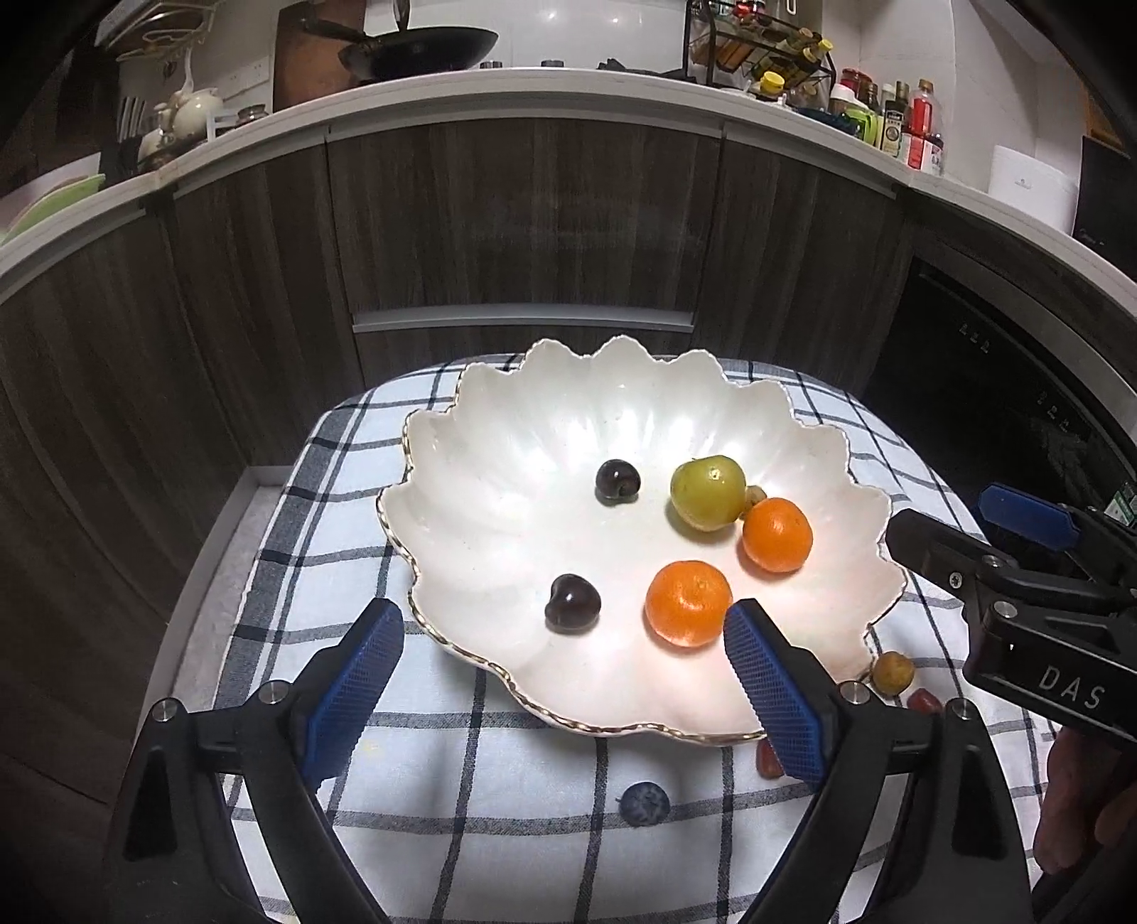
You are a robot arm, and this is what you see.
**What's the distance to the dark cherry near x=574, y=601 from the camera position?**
20.7 centimetres

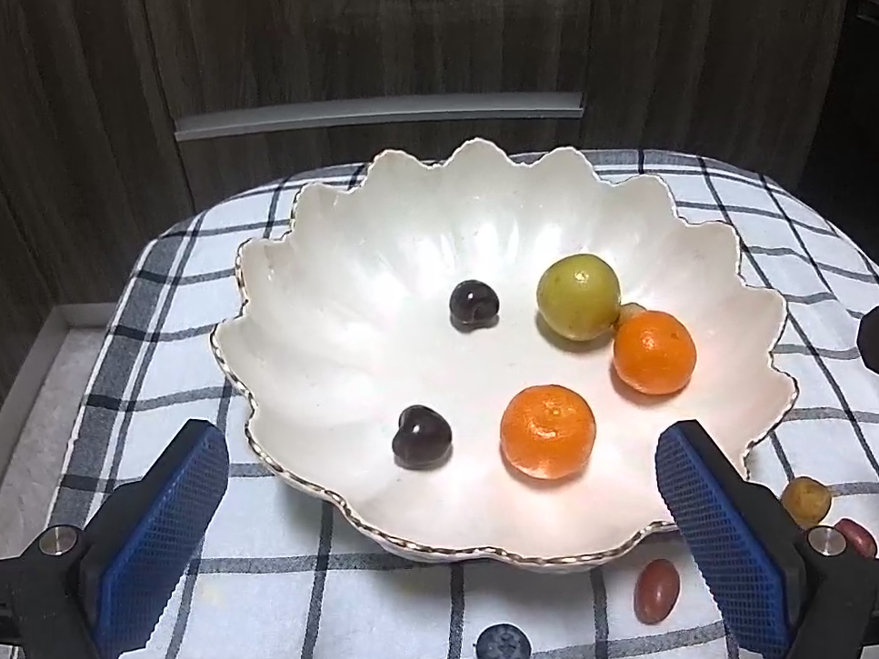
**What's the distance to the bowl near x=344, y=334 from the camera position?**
32.2 centimetres

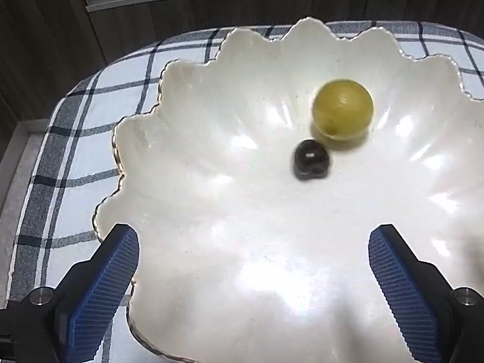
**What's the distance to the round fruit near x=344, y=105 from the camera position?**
23.5 centimetres

